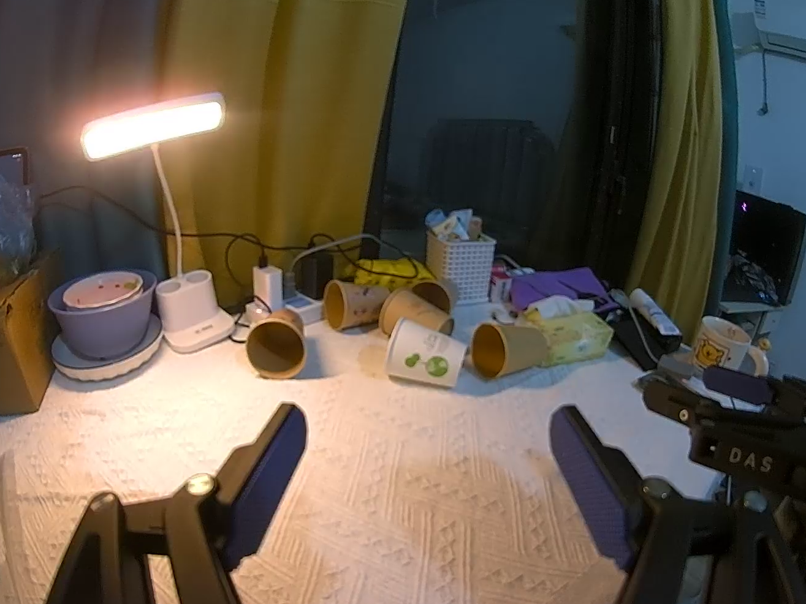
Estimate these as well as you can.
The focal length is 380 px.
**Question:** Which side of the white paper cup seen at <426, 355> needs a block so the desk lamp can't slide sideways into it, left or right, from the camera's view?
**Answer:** Left.

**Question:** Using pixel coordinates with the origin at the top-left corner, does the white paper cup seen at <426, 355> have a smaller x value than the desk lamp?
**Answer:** No.

